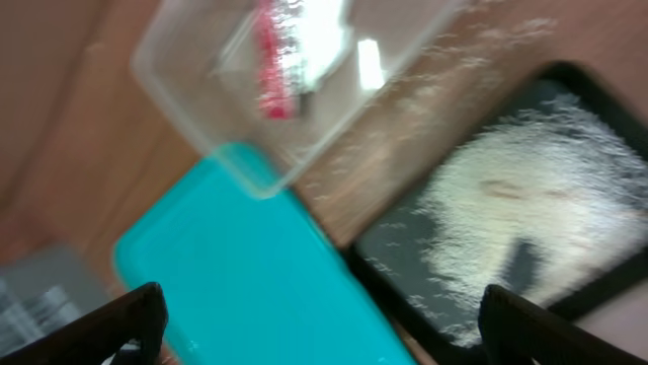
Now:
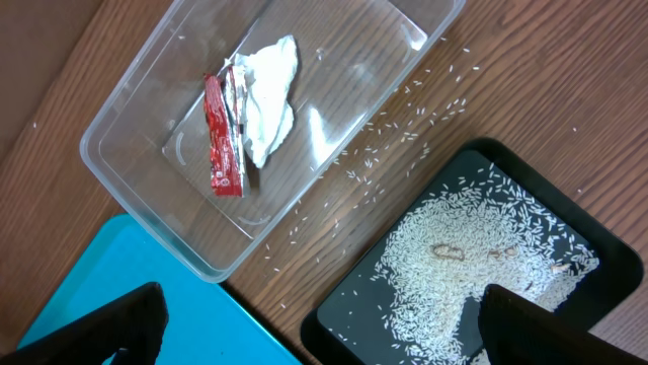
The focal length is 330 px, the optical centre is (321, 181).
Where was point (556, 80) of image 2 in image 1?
out of view
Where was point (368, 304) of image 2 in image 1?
[408, 237]
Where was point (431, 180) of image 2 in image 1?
[491, 112]
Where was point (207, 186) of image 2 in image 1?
[256, 108]
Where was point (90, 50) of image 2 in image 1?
out of view
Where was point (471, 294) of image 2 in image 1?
[520, 235]
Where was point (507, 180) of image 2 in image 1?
[581, 114]
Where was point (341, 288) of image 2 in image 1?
[383, 219]
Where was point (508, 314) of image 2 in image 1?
on the gripper
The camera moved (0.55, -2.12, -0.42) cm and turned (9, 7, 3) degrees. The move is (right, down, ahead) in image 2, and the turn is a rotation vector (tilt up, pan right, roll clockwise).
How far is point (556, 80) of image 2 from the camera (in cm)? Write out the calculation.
Match in image 1: out of view, so can't triangulate
Depth ≈ 30.7 cm
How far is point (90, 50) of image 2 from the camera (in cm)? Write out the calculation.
Match in image 1: out of view, so can't triangulate
Depth ≈ 39.9 cm
